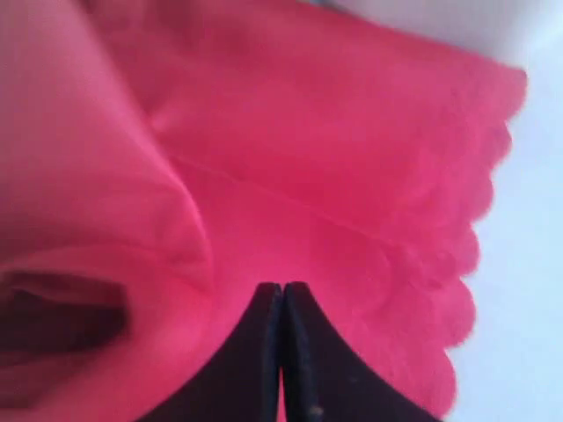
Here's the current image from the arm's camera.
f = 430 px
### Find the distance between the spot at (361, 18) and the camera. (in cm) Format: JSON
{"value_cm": 27.8}

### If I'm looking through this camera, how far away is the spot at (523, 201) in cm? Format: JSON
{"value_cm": 23.9}

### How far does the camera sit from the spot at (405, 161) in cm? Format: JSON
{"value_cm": 25.4}

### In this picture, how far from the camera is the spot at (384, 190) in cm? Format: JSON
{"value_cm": 24.8}

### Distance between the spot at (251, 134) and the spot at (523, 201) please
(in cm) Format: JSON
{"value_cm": 15.9}

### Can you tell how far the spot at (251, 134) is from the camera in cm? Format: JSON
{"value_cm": 26.7}

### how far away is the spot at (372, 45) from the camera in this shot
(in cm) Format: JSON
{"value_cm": 28.2}

